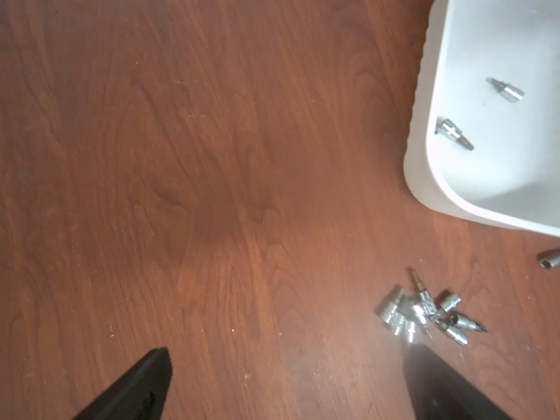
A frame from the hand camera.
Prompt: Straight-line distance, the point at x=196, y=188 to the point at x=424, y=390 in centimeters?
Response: 22.6

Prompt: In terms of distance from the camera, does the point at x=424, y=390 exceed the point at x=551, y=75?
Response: no

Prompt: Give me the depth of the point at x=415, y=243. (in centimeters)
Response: 24.1

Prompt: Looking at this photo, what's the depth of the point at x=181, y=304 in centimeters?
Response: 23.9

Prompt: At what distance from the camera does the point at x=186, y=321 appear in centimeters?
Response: 23.7

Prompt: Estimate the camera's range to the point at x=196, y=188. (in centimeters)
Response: 25.0

